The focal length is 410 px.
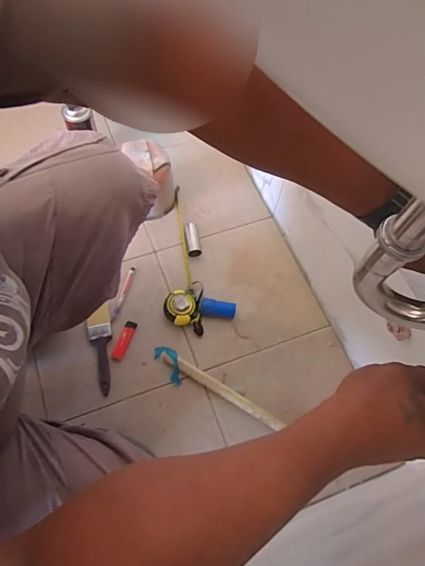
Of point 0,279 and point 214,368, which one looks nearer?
point 0,279

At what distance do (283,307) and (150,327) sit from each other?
287 millimetres

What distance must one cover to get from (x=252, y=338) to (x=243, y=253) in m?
0.21

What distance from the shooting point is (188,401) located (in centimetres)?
81.5

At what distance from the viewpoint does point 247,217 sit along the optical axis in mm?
1019

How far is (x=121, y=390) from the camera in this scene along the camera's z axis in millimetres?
819

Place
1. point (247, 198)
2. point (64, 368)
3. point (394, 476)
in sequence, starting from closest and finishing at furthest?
point (394, 476) → point (64, 368) → point (247, 198)

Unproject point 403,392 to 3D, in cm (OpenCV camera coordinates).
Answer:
(14.3, 8.2, 30.8)

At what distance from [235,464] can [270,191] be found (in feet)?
2.63

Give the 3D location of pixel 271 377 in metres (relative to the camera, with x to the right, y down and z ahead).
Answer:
(0.123, 0.198, 0.862)

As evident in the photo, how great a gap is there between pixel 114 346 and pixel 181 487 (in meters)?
0.59

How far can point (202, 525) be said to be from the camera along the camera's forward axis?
0.27 meters

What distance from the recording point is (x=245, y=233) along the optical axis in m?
0.99

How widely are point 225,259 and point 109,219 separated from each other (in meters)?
0.44

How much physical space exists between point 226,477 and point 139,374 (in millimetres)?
572

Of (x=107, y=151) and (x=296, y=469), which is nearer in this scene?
(x=296, y=469)

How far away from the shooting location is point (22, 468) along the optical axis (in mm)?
381

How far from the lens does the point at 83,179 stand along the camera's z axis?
0.53 metres

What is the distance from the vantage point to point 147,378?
0.83 m

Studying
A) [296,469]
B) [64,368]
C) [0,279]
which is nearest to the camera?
[296,469]

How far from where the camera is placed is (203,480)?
0.29m

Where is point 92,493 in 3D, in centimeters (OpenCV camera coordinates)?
(-8.8, 15.5, 30.3)

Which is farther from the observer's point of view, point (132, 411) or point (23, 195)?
point (132, 411)
